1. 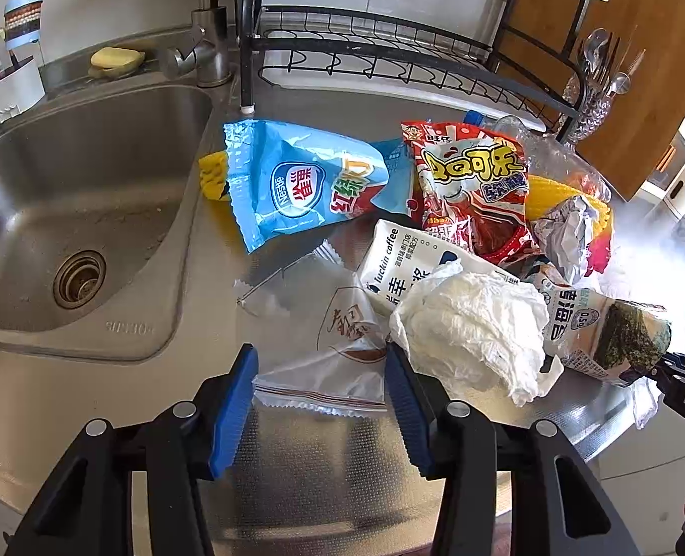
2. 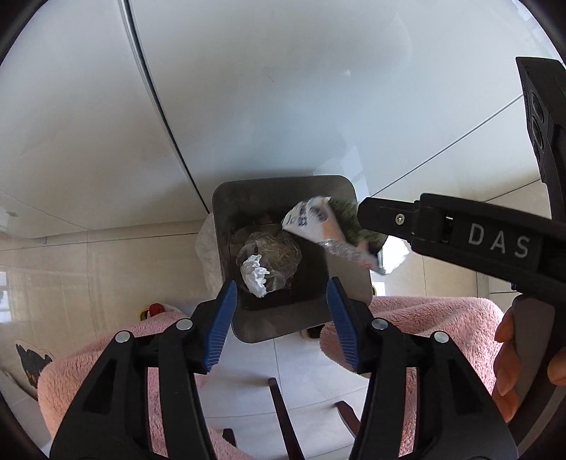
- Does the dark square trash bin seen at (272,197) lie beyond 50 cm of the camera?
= No.
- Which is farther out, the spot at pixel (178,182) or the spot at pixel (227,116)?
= spot at pixel (178,182)
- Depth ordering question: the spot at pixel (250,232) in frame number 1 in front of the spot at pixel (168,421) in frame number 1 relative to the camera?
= No.
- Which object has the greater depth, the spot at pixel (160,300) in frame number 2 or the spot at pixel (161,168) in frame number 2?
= spot at pixel (160,300) in frame number 2
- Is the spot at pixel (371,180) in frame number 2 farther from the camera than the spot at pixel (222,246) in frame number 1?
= Yes.
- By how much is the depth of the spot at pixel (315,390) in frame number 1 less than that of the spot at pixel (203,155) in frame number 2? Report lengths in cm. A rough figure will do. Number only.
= 10
